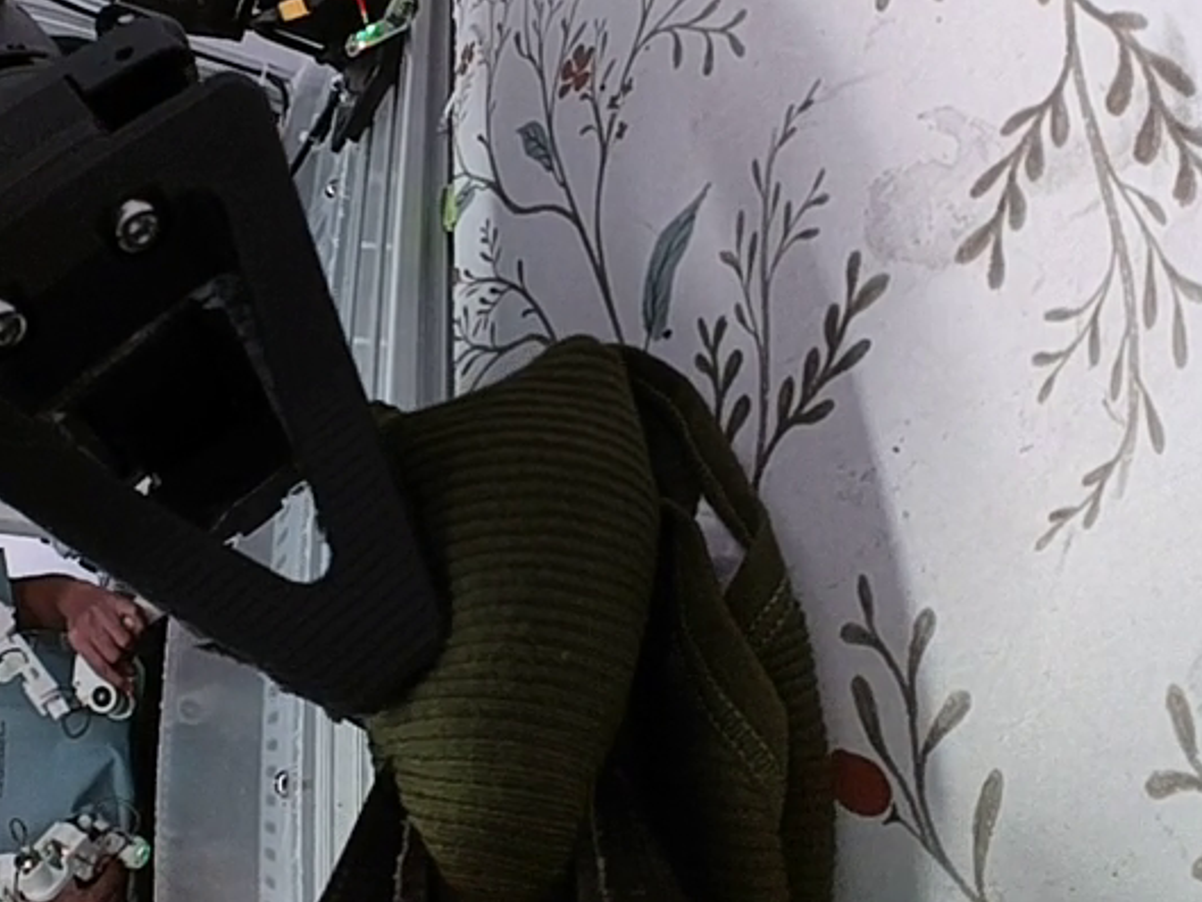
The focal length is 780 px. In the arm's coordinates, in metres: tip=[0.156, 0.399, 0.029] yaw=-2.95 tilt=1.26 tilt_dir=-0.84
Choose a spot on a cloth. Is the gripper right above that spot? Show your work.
Cloth: pixel (607, 755)
Spot straight below the gripper: (657, 764)
Error right in the picture ≈ 0.022 m, after correcting for the viewing angle (in raw pixels, the point is left of the landing spot)
Error up in the picture ≈ 0.002 m
Picture right, in the arm's axes = (cos(yaw), sin(yaw)) = (cos(-2.95), sin(-2.95)) = (-0.982, -0.190)
Picture up, in the arm's axes = (-sin(yaw), cos(yaw)) = (0.190, -0.982)
Move = error right × picture right + error up × picture up = 0.022 × (-0.982, -0.190) + 0.002 × (0.190, -0.982) = (-0.021, -0.006) m
Target = tip + move = (0.156, 0.399) + (-0.021, -0.006) = (0.135, 0.393) m
Distance to move = √((-0.021)² + (-0.006)²) = 0.022 m
Lined up (within 0.02 m)? 0.022 ≥ 0.02, so no
